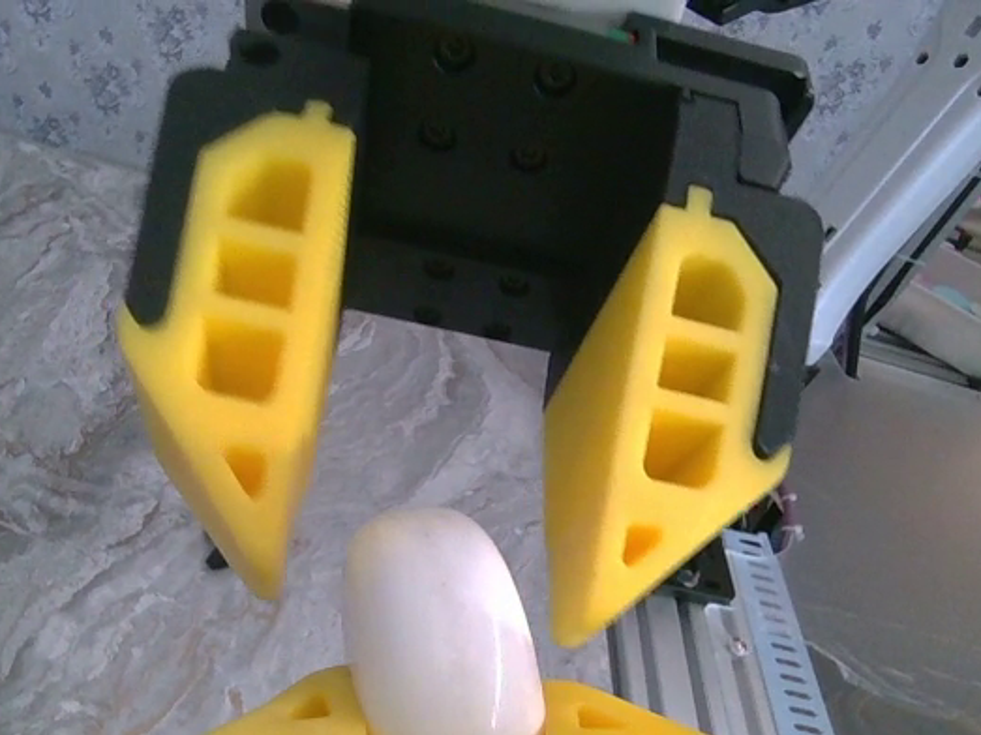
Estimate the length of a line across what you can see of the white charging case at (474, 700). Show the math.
Actual size ≈ 1.9 cm
Endpoints: (365, 717), (543, 691)
Apparent size = sqrt((543 - 365)^2 + (717 - 691)^2) = 180 px
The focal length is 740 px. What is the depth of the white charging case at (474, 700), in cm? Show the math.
Depth = focal length * actual size / apparent size = 740 * 1.9 / 180 = 7.8 cm
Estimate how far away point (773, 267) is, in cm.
10.7
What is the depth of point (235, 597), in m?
0.386
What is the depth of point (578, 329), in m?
0.139
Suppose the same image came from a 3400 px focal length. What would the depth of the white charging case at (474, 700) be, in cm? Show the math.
Depth = focal length * actual size / apparent size = 3400 * 1.9 / 180 = 35.9 cm
